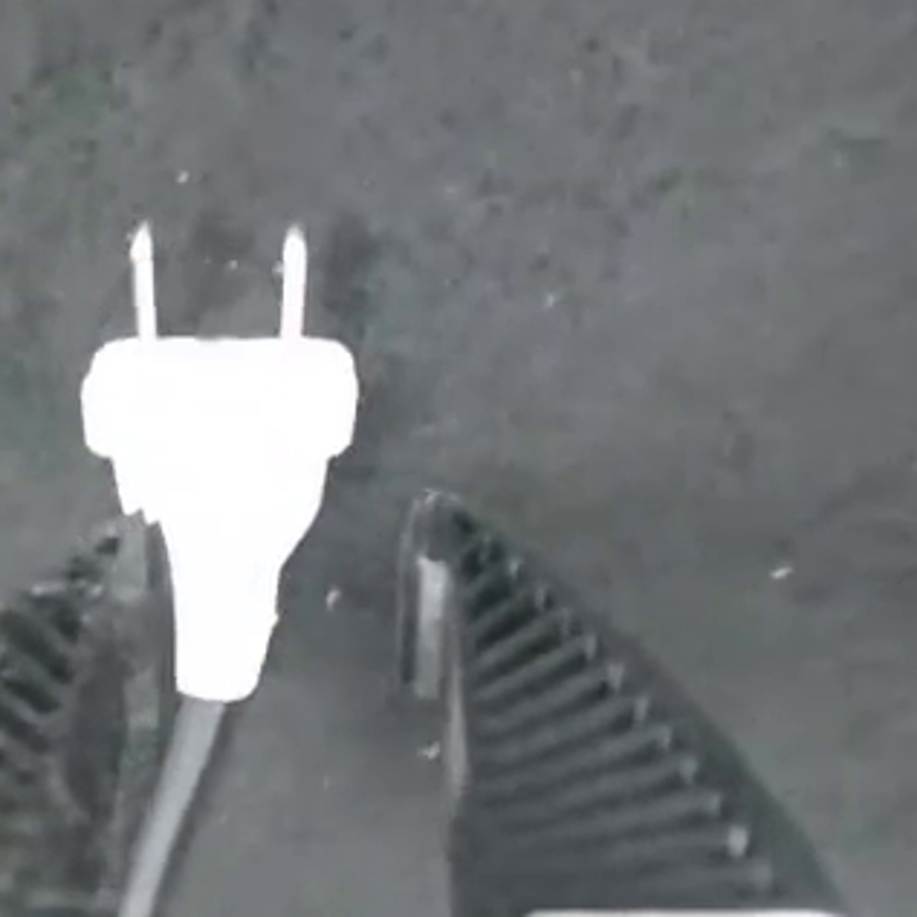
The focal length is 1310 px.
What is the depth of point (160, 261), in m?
0.12
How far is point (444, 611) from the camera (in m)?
0.11
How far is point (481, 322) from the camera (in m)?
0.12
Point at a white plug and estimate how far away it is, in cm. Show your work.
Pixel: (221, 429)
Edge pixels: (82, 406), (322, 490)
Apparent size = sqrt((322 - 82)^2 + (490 - 406)^2) = 254 px
Real size ≈ 2.3 cm
Depth = focal length * real size / apparent size = 1310 * 2.3 / 254 = 11.9 cm
